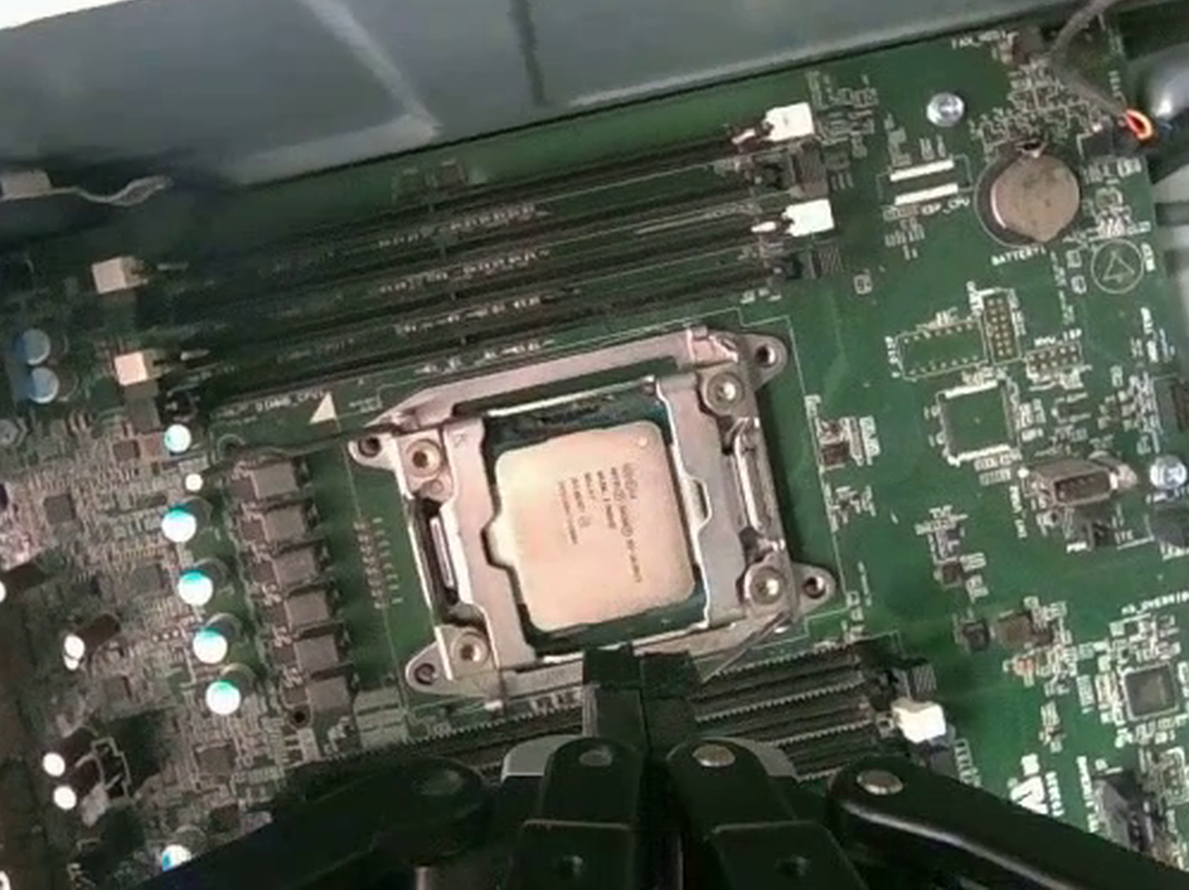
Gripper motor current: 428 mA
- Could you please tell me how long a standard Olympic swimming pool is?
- 50 metres
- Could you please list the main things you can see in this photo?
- Circuit board, processor, memory slots, coin battery, capacitors, black gripper
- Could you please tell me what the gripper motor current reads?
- 428 mA
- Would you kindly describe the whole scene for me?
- A black gripper reaches in from the bottom edge over a green computer circuit board. A processor sits in a metal frame near the middle, with long dark memory slots above and below it. A round coin battery is at the upper right, and many small components cover the rest of the board.
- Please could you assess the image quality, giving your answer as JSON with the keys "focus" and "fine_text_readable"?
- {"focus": "slightly soft", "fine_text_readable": false}
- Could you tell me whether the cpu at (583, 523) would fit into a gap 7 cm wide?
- Yes
